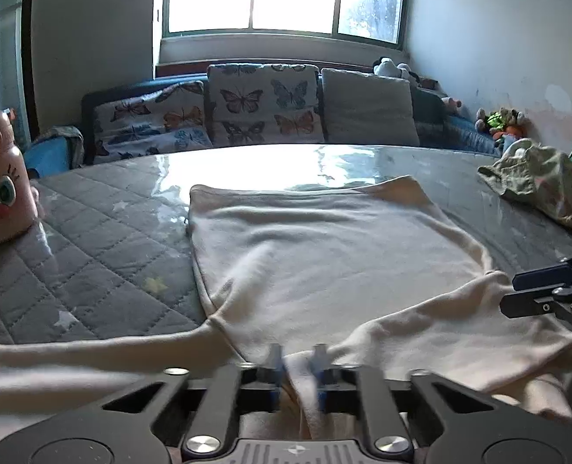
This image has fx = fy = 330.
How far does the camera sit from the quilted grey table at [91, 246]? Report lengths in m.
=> Looks like 0.28 m.
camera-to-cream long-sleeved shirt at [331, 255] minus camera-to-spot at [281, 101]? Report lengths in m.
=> Something like -1.39 m.
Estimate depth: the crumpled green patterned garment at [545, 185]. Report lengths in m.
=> That's 0.43 m.
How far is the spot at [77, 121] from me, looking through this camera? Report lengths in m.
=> 1.57 m.
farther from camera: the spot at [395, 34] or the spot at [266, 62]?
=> The spot at [395, 34] lies farther out.
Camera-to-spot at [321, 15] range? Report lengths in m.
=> The depth is 2.32 m.
